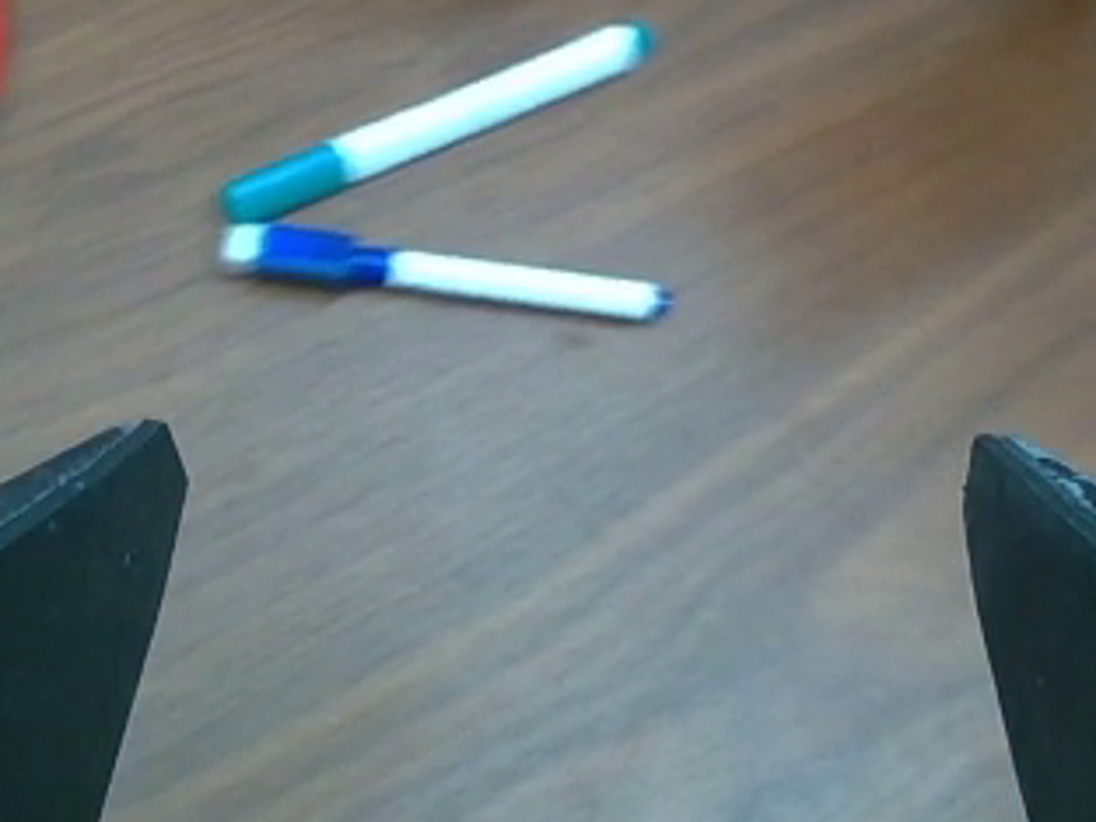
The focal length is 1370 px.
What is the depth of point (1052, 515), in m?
0.12
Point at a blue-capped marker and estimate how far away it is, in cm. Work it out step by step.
Location: (257, 250)
Edge pixels: (222, 245), (669, 304)
Span in the image = sqrt((669 - 222)^2 + (304 - 245)^2) = 451 px
Real span ≈ 11.2 cm
Distance = focal length * real span / span in the image = 1370 * 11.2 / 451 = 34.0 cm
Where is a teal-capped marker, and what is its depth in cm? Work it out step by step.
Location: (428, 127)
Edge pixels: (226, 210), (649, 34)
Span in the image = sqrt((649 - 226)^2 + (210 - 34)^2) = 458 px
Real span ≈ 12.3 cm
Distance = focal length * real span / span in the image = 1370 * 12.3 / 458 = 36.8 cm
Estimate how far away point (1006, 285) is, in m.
0.39
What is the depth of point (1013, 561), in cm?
12.8
